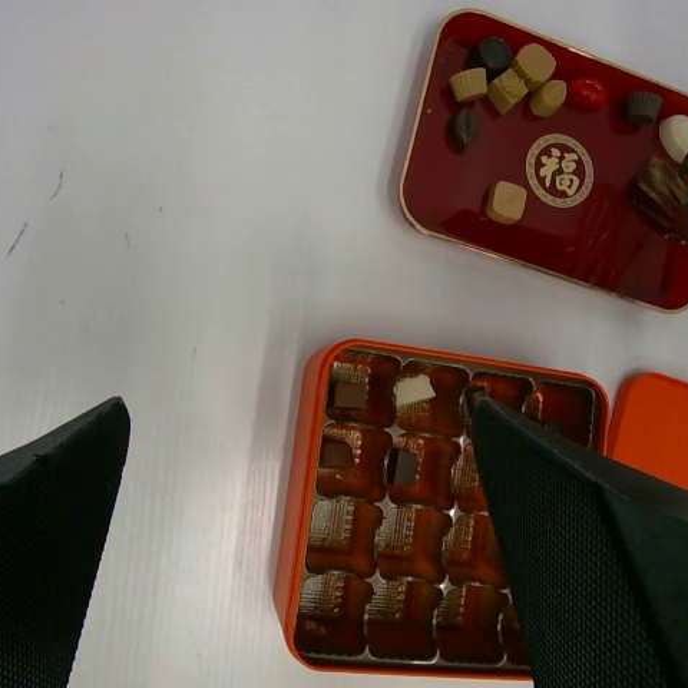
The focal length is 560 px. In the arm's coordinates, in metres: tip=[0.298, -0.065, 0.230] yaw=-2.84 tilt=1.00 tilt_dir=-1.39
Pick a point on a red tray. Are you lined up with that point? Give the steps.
Red tray: pixel (592, 242)
Where the gripper would land if lowered vertically: (242, 413)
Gap right in the picture ≈ 0.249 m
Gap up in the picture ≈ 0.121 m
Picture right, in the arm's axes = (cos(yaw), sin(yaw)) = (cos(-2.84), sin(-2.84)) = (-0.955, -0.297)
Picture up, in the arm's axes = (-sin(yaw), cos(yaw)) = (0.297, -0.955)
Move = gap right * picture right + gap up * picture up = 0.249 * (-0.955, -0.297) + 0.121 * (0.297, -0.955) = (-0.202, -0.190) m
Target = tip + move = (0.298, -0.065) + (-0.202, -0.190) = (0.096, -0.255) m
Length of the move = sqrt((-0.202)^2 + (-0.190)^2) = 0.277 m
Lined up (within 0.02 m)? 0.277 >= 0.02, so no
